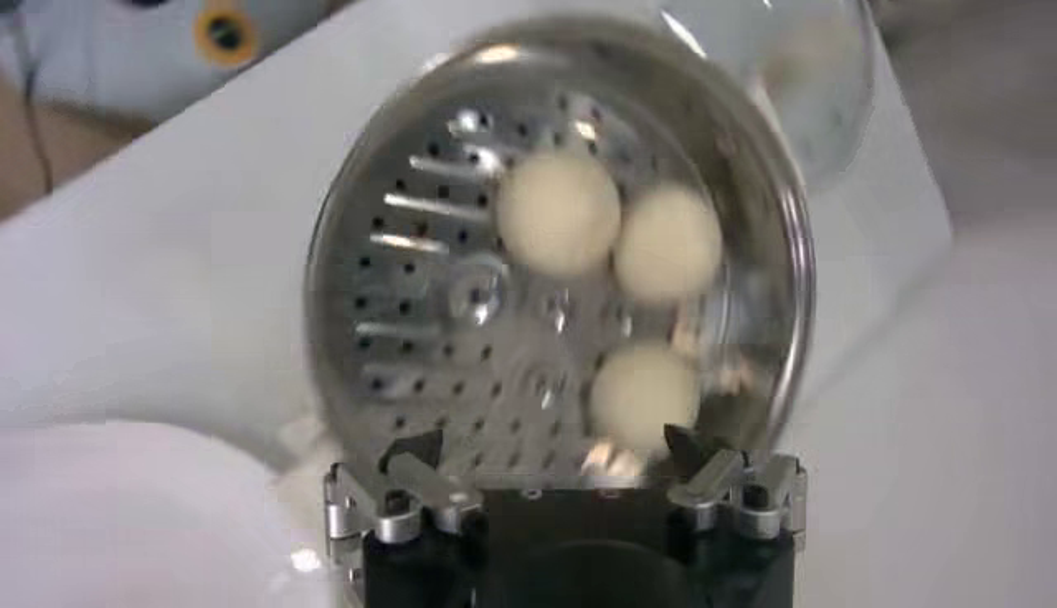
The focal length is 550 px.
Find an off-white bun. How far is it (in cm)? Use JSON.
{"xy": [559, 199], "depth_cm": 29.9}
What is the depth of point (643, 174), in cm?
36.8
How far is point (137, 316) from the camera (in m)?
0.391
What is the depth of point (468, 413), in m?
0.339
